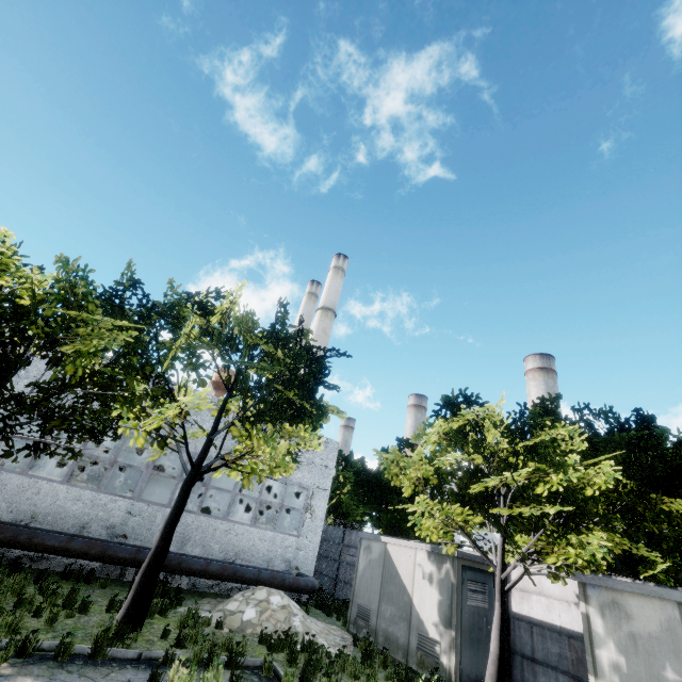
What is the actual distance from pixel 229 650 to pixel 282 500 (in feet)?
31.9

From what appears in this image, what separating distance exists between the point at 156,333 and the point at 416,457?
28.9 ft

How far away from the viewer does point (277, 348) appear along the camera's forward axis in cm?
1102

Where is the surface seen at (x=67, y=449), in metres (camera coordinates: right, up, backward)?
(-7.97, -3.15, -9.95)

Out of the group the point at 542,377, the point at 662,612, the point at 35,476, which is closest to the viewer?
the point at 662,612

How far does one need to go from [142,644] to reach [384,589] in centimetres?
812

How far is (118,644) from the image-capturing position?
741 cm

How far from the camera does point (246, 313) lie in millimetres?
10461

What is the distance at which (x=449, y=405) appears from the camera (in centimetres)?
952

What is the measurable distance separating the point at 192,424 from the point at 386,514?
1335cm

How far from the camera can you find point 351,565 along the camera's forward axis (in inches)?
803

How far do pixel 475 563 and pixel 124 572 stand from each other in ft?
43.7

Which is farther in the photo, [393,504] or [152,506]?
[393,504]

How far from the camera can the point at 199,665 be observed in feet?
25.2

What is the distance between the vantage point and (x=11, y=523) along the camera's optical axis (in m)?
11.6

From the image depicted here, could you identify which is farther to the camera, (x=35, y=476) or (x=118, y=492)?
(x=118, y=492)

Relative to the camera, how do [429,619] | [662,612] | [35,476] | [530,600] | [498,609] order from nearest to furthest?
1. [662,612]
2. [498,609]
3. [429,619]
4. [530,600]
5. [35,476]

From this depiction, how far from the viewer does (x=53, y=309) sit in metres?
6.78

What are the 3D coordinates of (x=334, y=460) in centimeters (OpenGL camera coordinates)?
(-40, -699, -1988)

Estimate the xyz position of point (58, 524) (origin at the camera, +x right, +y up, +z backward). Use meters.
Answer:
(-10.75, -6.98, -12.95)

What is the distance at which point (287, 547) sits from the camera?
17.0 metres

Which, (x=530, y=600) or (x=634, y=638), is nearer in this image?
(x=634, y=638)

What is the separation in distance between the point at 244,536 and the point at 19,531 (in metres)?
8.36
